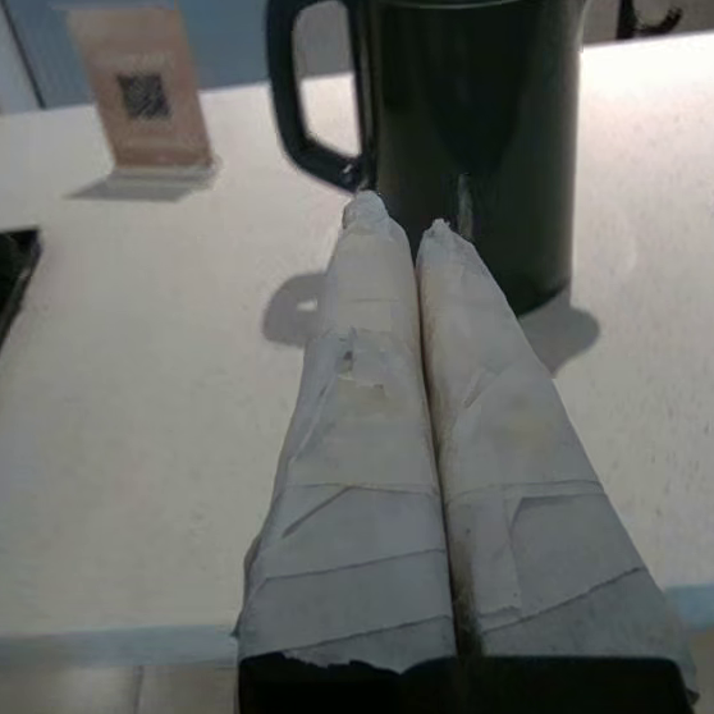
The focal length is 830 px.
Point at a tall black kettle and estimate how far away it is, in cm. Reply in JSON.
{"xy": [472, 104], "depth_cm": 45.5}
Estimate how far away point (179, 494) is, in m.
0.475
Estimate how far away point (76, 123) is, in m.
0.841
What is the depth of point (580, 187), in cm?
65.5
